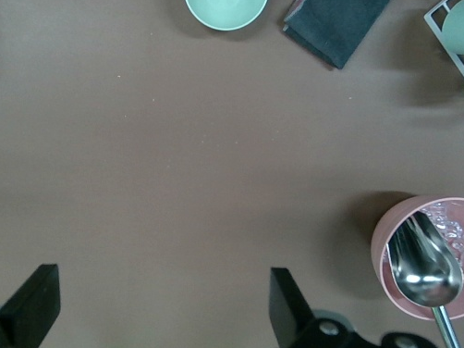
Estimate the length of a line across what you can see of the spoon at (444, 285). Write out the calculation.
Physical size ≈ 8.0 cm
Endpoints: (419, 304), (462, 273)
Size in the image = √((462 - 419)² + (304 - 273)²) = 53 px
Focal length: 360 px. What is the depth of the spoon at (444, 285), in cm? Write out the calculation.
Distance from the camera = focal length · physical size / size in the image = 360 · 8.0 / 53 = 54.3 cm
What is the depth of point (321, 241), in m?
0.618
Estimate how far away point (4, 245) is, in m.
0.615
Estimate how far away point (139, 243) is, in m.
0.616
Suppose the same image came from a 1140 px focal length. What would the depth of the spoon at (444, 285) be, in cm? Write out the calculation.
Distance from the camera = focal length · physical size / size in the image = 1140 · 8.0 / 53 = 172.1 cm
